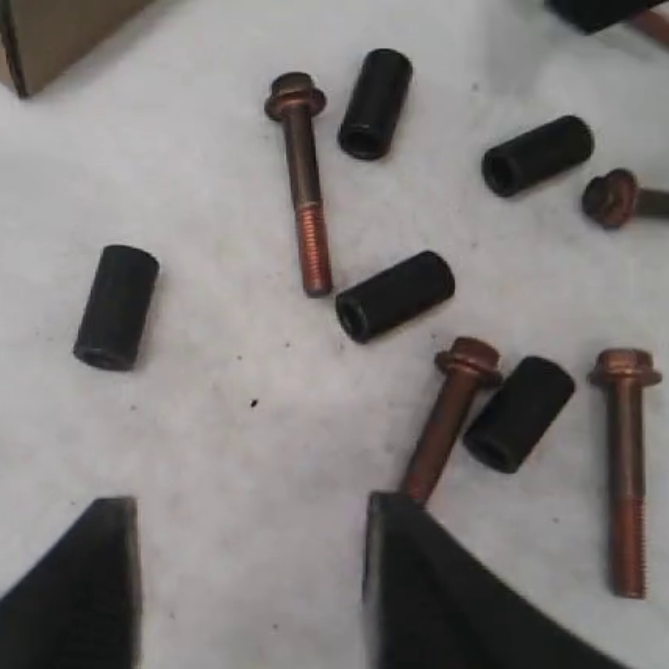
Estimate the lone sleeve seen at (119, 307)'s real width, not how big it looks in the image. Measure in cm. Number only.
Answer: 1.7
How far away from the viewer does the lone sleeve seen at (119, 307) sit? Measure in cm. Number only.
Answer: 21.1
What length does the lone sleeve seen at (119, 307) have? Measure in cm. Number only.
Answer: 3.5
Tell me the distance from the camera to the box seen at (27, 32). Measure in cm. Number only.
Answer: 22.2
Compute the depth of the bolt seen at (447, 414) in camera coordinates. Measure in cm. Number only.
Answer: 22.1
